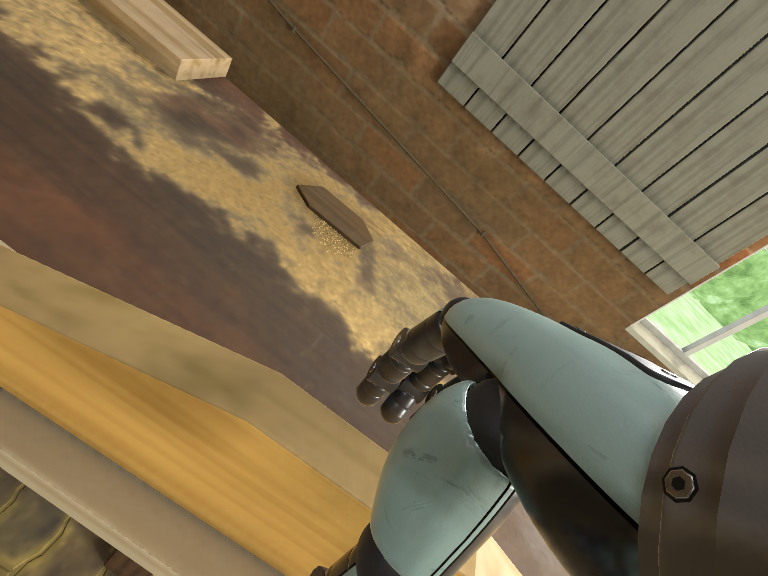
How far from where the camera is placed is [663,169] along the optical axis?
0.975 metres

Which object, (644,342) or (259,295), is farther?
(644,342)

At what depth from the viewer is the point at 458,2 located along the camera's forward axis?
3.138 feet

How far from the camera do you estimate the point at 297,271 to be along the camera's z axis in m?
0.386

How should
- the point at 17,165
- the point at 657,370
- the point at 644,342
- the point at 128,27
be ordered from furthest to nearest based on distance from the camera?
the point at 644,342 → the point at 128,27 → the point at 17,165 → the point at 657,370

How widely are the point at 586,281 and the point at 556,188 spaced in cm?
31.8

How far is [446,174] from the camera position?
116.6cm

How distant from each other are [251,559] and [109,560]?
2.538 ft

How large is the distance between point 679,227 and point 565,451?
1240 millimetres

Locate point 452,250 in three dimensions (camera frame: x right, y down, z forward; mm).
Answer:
(227, -124, 1278)

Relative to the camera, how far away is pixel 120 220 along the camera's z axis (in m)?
0.302

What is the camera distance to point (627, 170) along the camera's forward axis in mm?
1000

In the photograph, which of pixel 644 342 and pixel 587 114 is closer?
pixel 587 114

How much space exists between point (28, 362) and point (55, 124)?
0.864 ft

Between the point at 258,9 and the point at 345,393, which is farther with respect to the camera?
the point at 258,9

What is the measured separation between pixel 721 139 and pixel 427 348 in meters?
1.151

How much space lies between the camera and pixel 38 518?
73.9 cm

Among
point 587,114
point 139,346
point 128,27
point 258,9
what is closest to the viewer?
point 139,346

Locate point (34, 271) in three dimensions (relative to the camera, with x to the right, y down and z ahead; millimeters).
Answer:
(-147, -7, 162)

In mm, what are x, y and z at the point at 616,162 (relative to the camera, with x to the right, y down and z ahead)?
(603, -325, 1002)

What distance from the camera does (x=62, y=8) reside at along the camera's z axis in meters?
0.424

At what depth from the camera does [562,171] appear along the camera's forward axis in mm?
1049

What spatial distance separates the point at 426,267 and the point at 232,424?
43.3cm
